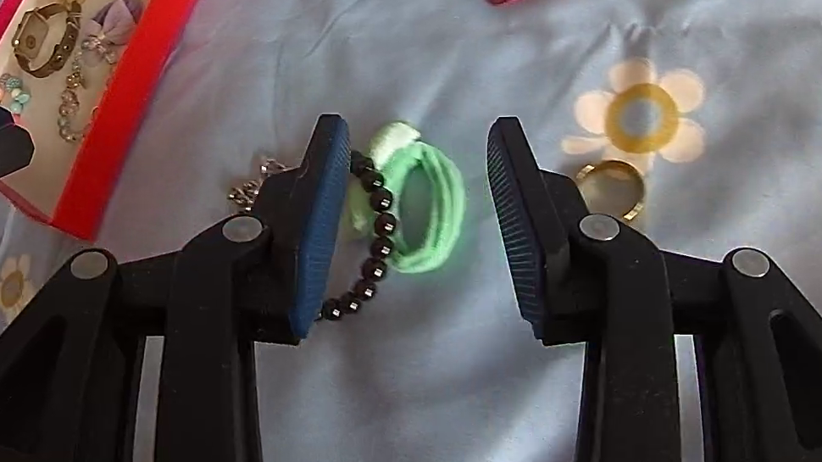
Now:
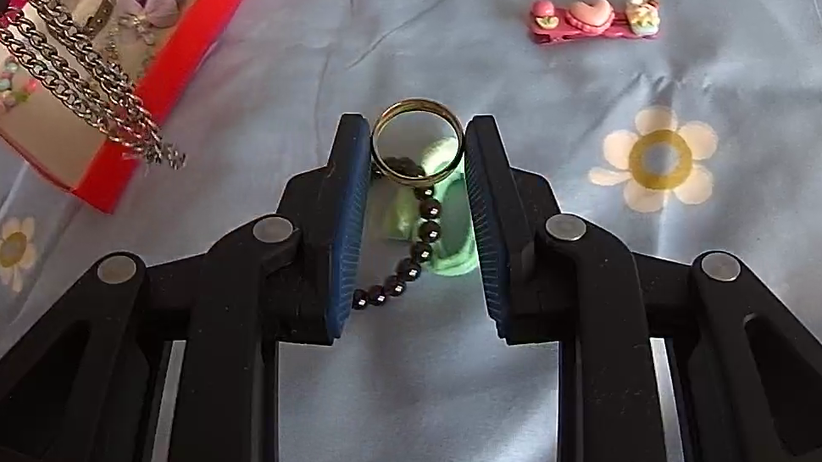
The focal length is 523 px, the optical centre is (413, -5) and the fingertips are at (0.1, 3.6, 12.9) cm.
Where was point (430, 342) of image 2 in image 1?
[401, 346]
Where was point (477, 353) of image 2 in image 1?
[452, 356]
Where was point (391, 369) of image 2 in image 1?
[365, 375]
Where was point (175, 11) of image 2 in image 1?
[133, 25]
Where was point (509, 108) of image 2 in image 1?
[470, 80]
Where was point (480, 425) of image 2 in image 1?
[461, 435]
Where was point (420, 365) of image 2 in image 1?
[393, 372]
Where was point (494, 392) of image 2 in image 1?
[472, 398]
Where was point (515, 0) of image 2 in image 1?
out of view
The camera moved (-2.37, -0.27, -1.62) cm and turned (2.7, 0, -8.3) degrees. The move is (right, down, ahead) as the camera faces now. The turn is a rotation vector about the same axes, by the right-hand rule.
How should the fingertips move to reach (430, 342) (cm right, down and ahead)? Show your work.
In image 1: (401, 346)
Lens distortion: too large to triangulate
Estimated depth ≈ 13.9 cm
Right of the camera ≈ 0.6 cm
Down from the camera ≈ 11.0 cm
From the fingertips = (right, down, depth) - fingertips = (0.6, 11.0, 13.9) - (0.1, 3.6, 12.9) = (0.5, 7.4, 1.0) cm
If I closed now, would that point be between the fingertips? no
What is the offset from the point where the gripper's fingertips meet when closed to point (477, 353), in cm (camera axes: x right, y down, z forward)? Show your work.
In image 1: (452, 356)
Lens distortion: too large to triangulate
Estimated depth ≈ 13.2 cm
Right of the camera ≈ 2.0 cm
Down from the camera ≈ 11.0 cm
From the fingertips = (right, down, depth) - fingertips = (2.0, 11.0, 13.2) - (0.1, 3.6, 12.9) = (1.9, 7.4, 0.3) cm
If I closed now, would that point be between the fingertips? no
